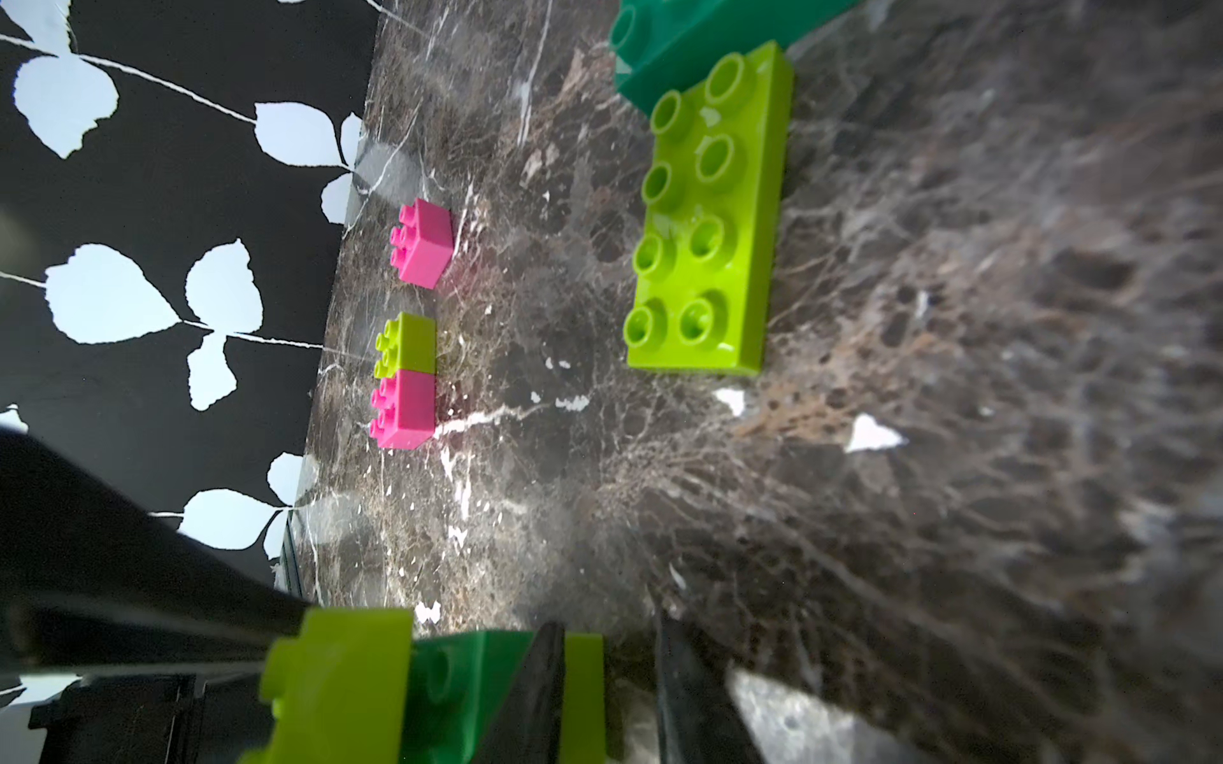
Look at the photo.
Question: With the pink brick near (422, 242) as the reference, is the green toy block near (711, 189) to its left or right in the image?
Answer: right

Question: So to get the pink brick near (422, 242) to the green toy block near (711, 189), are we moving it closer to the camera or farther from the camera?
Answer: closer

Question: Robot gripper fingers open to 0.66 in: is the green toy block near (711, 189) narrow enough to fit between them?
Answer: no

